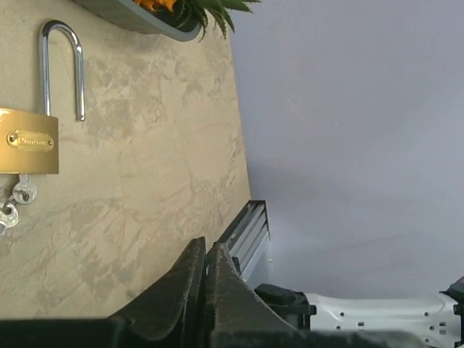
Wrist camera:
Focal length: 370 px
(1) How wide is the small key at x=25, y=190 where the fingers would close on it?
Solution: Approximately 1.7 cm.
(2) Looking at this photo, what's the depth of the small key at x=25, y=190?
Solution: Approximately 26.9 cm.
